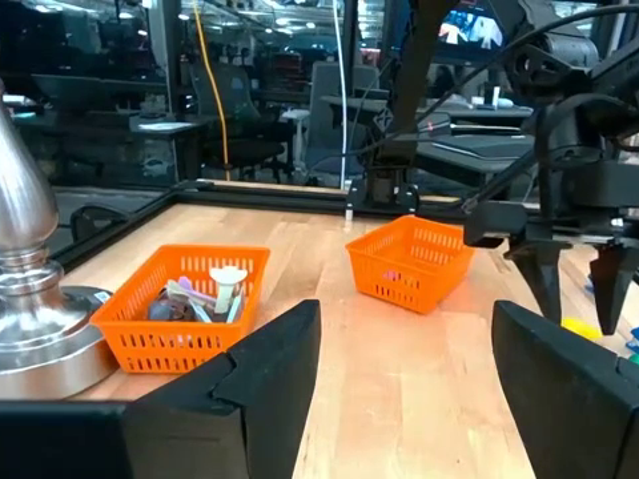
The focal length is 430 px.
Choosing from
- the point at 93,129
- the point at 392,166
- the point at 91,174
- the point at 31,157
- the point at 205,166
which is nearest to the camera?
the point at 31,157

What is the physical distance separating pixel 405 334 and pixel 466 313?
0.292 feet

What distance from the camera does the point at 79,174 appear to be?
290.8 centimetres

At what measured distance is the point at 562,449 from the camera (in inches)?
2.76

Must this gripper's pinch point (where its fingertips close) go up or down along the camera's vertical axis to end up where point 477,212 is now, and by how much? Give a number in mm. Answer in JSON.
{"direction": "up", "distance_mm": 44}

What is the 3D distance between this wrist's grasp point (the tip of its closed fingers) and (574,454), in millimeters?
48

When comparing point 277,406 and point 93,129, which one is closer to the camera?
point 277,406

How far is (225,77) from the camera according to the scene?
3.08 metres

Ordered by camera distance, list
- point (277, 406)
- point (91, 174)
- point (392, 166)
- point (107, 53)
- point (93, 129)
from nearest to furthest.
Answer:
point (277, 406) < point (392, 166) < point (93, 129) < point (91, 174) < point (107, 53)

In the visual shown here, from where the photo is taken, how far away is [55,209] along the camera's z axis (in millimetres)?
351

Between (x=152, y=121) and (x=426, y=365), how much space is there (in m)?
2.13

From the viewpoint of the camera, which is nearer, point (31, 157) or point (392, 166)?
point (31, 157)

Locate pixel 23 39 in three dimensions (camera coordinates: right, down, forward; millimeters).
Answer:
(-1912, -1304, 3016)

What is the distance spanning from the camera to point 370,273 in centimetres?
47.9

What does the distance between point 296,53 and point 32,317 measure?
320.3cm

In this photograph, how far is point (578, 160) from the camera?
33.8 cm

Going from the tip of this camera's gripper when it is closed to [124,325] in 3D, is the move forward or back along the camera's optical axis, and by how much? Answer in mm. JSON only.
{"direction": "forward", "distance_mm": 226}

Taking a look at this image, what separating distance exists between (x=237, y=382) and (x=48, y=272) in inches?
13.89

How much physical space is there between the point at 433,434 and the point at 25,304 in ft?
1.06

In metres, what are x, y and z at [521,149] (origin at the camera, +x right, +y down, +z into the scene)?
(0.517, -0.230, 1.054)

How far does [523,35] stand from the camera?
40.8 cm

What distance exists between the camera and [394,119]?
66.5 cm

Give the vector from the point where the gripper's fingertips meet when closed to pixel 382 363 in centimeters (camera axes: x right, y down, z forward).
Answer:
(3.6, 9.2, 27.5)

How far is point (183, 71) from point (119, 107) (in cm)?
70.4

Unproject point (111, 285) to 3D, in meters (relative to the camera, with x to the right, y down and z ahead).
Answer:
(-0.233, 0.052, 0.512)

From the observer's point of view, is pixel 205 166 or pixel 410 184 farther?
pixel 205 166

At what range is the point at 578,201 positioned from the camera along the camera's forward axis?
0.33 metres
